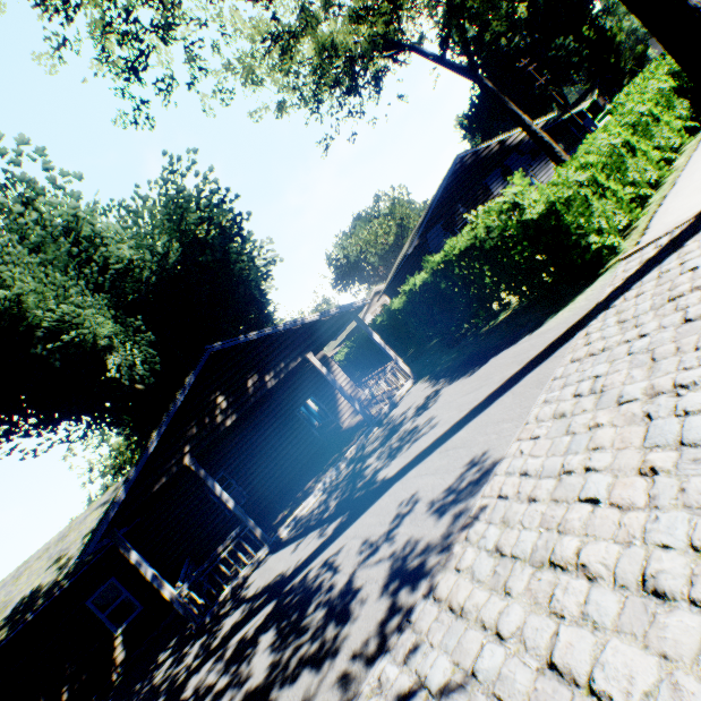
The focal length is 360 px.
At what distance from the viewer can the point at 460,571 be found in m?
4.16

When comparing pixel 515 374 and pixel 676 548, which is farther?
pixel 515 374

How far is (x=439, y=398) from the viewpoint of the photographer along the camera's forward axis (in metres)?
10.1

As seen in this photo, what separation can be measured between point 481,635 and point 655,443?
2.41 metres

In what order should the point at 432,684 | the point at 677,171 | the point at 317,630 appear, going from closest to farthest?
1. the point at 432,684
2. the point at 317,630
3. the point at 677,171

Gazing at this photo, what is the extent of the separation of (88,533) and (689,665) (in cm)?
1827

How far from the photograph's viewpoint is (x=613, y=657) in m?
2.41

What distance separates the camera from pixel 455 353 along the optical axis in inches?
502

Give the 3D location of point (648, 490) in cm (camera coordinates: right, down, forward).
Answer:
(257, 121, 312)

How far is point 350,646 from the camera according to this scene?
4641 millimetres

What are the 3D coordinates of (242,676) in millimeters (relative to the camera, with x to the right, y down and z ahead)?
(-1792, 5446, 6133)

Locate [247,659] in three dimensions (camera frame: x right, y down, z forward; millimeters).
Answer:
(-1818, 5469, 6493)

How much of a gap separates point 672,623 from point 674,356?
3.00 meters

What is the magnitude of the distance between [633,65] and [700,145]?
7340cm

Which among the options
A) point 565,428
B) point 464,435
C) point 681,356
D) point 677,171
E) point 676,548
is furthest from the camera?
point 677,171

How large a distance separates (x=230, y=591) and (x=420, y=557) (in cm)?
764

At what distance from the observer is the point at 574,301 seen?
26.6 feet

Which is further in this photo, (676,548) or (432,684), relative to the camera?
(432,684)

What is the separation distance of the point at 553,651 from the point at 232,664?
656 centimetres

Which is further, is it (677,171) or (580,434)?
(677,171)

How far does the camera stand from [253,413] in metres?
16.6

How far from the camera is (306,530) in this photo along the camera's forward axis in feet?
32.1

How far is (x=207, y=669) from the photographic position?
24.5 ft
